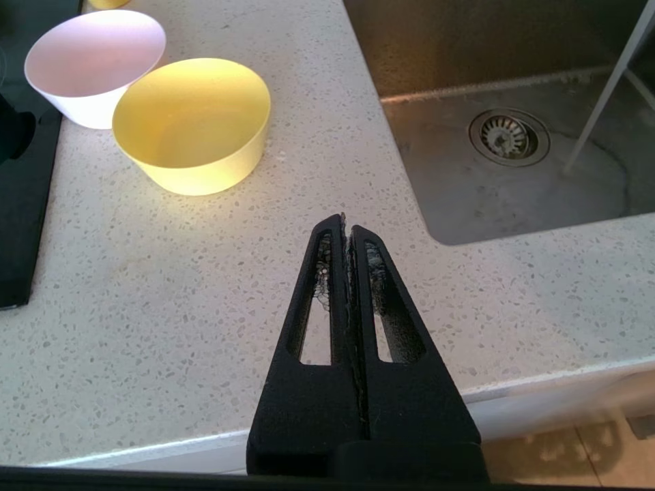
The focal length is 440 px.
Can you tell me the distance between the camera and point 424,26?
24.61 inches

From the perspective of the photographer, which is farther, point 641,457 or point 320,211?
point 641,457

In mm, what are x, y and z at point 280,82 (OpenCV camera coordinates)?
(-45, -157, 424)

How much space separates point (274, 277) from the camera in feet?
1.024

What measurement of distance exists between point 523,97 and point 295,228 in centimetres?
55.4

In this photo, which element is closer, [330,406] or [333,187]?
[330,406]

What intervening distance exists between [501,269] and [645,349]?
0.314 ft

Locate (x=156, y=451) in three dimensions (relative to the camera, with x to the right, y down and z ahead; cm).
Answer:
(-10.2, 12.4, 25.7)

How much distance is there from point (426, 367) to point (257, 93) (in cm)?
31.0

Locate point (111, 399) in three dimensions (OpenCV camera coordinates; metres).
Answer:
(-0.135, 0.097, 0.267)

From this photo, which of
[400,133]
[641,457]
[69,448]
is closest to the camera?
[69,448]

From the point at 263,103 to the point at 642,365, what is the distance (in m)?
0.315

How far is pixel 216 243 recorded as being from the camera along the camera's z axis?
1.072ft

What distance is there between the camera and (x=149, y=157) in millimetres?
357

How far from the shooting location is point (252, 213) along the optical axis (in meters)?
0.341

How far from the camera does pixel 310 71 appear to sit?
1.415 feet

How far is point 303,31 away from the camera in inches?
18.34

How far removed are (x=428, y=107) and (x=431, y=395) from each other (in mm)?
687

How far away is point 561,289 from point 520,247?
38 mm

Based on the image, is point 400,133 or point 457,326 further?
point 400,133

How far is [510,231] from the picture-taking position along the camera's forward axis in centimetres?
58.3

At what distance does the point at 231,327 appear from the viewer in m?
0.292

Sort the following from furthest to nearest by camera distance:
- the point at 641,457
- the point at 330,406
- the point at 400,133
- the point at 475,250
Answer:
1. the point at 641,457
2. the point at 400,133
3. the point at 475,250
4. the point at 330,406
